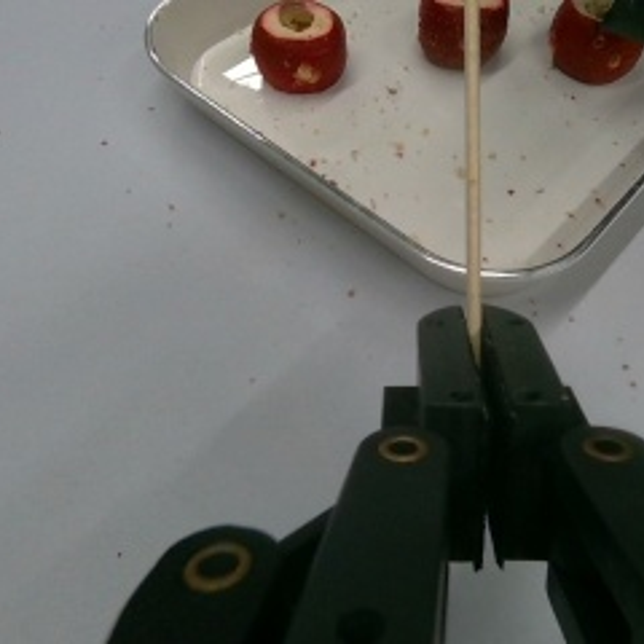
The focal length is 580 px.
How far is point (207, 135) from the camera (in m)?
0.177
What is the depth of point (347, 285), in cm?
15.2
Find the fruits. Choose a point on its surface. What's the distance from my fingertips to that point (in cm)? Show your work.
Where the fingertips would meet: at (461, 355), depth ~ 11.2 cm
Fruits: at (296, 44), depth ~ 17.0 cm
Forward = object depth - fingertip depth = 17.0 - 11.2 = 5.8 cm
Right of the fingertips ~ -4.3 cm
Down from the fingertips ~ -8.8 cm
Total distance = sqrt(forward**2 + right**2 + down**2) = sqrt(5.8**2 + (-4.3)**2 + (-8.8)**2) = 11.4 cm
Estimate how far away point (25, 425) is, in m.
0.129
